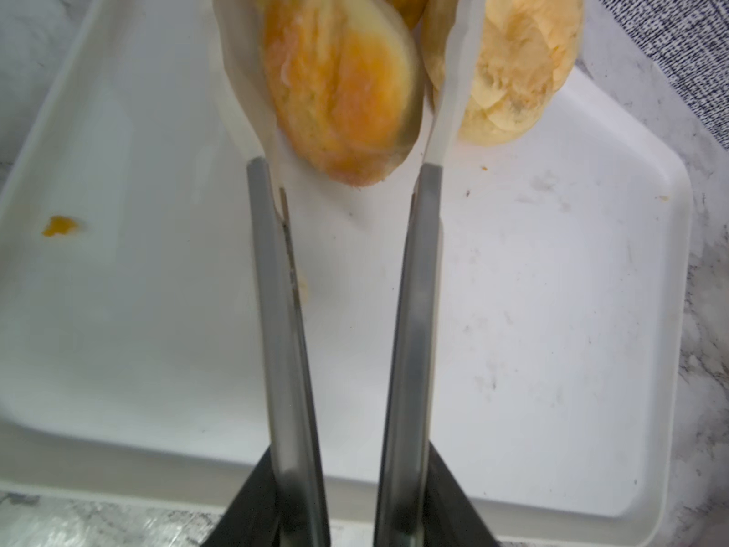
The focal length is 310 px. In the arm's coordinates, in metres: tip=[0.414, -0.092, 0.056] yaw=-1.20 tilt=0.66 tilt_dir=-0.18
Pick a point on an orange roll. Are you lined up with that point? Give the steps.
Orange roll: pixel (338, 94)
Going straight down, the gripper lands at: (307, 405)
Gap right in the picture ≈ -0.003 m
Gap up in the picture ≈ 0.105 m
Picture right, in the arm's axes = (cos(yaw), sin(yaw)) = (cos(-1.20), sin(-1.20)) = (0.362, -0.932)
Picture up, in the arm's axes = (-sin(yaw), cos(yaw)) = (0.932, 0.362)
Move = gap right × picture right + gap up × picture up = -0.003 × (0.362, -0.932) + 0.105 × (0.932, 0.362) = (0.097, 0.041) m
Goal = tip + move = (0.414, -0.092) + (0.097, 0.041) = (0.511, -0.051) m
Distance to move = √(0.097² + 0.041²) = 0.105 m
Lined up (within 0.02 m)? 0.105 ≥ 0.02, so no
